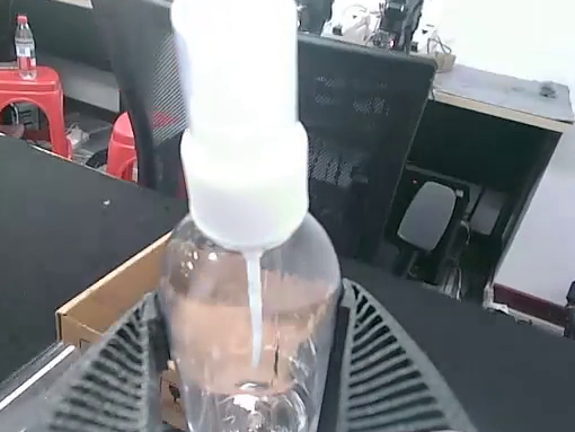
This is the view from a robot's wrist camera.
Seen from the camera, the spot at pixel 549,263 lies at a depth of 150.5 cm.
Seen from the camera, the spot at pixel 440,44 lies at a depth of 146.8 cm.
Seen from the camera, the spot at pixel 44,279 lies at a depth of 41.1 cm.
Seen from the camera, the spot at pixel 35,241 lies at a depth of 45.2 cm.
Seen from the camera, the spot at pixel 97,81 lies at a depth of 189.3 cm.
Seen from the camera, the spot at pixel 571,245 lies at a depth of 145.5 cm.
